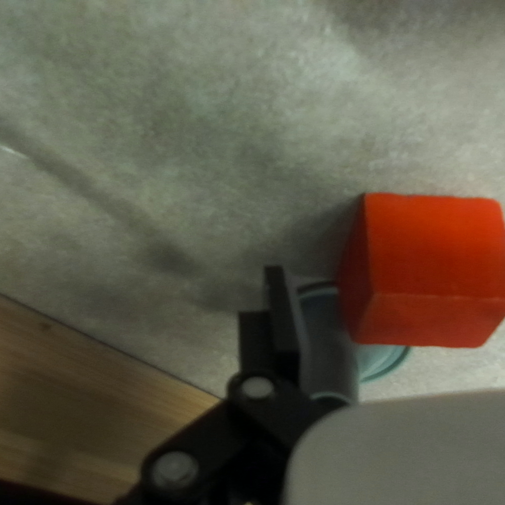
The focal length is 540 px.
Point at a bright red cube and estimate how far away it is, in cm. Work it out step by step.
Position in the image: (434, 267)
Endpoints: (423, 345), (429, 195)
Apparent size = sqrt((429 - 423)^2 + (345 - 195)^2) = 150 px
Physical size: about 4.3 cm
Distance from the camera = focal length * physical size / apparent size = 540 * 4.3 / 150 = 15.5 cm
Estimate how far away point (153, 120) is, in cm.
13.7
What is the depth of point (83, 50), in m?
0.12
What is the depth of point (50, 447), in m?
0.18
